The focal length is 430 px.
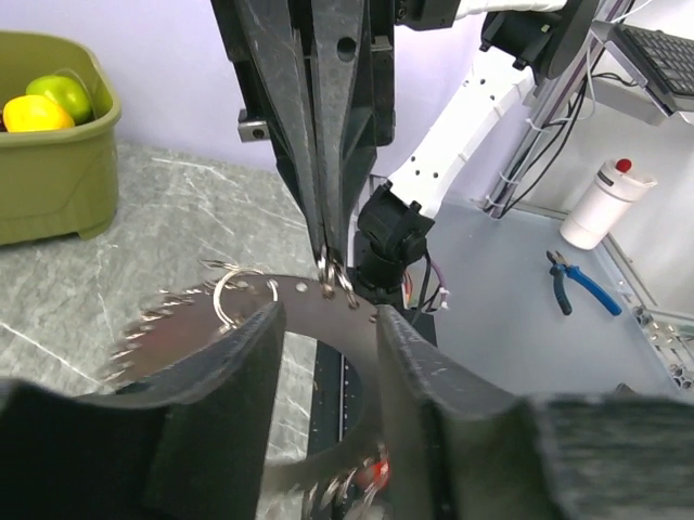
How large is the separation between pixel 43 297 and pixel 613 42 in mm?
759

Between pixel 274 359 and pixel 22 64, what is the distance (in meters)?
0.692

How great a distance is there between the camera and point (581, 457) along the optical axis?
0.031 meters

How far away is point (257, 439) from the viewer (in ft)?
0.344

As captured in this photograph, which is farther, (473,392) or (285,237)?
(285,237)

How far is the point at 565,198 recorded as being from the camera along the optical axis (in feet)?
3.022

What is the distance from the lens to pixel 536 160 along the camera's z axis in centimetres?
76.8

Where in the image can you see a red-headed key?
(376, 477)

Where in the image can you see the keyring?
[174,325]

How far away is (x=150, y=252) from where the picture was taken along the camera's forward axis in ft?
1.842

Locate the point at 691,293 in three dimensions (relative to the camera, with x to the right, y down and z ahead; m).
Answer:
(0.859, 0.075, 1.043)

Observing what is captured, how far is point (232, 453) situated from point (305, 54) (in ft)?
0.466

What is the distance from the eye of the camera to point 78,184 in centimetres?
48.3

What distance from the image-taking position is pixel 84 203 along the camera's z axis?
507 mm

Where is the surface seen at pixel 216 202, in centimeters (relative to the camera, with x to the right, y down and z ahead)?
(-20.5, -9.6, 67.3)

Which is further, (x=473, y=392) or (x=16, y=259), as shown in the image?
(x=16, y=259)

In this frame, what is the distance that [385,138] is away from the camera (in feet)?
0.694

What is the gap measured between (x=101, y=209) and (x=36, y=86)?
194 mm

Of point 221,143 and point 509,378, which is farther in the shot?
point 221,143
